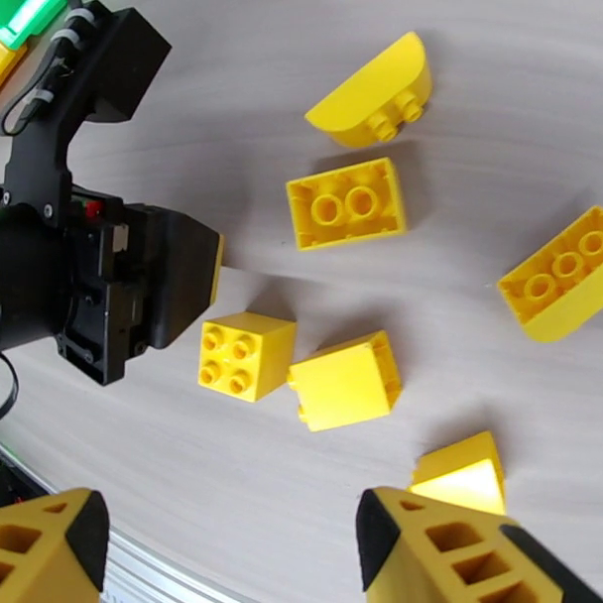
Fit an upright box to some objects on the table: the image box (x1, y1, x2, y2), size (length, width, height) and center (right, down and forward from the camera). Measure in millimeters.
- yellow toy building block: [305, 32, 432, 148], [62, 26, 32], [41, -87, 168] mm
- yellow toy building block: [288, 331, 402, 431], [42, 34, 32], [23, 34, 187] mm

